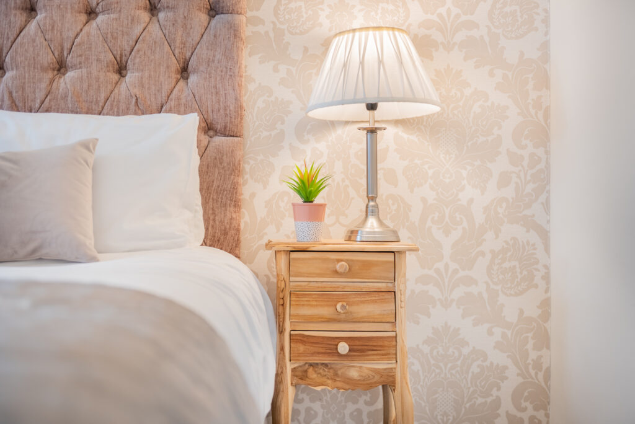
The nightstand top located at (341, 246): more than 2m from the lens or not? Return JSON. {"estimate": false}
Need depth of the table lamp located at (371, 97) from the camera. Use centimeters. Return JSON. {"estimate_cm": 140.2}
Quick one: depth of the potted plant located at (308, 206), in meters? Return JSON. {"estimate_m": 1.508}
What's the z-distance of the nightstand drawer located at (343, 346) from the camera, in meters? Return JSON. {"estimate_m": 1.391}
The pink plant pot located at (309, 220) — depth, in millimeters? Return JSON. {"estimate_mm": 1507}
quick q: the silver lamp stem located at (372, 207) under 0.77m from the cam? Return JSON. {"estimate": false}
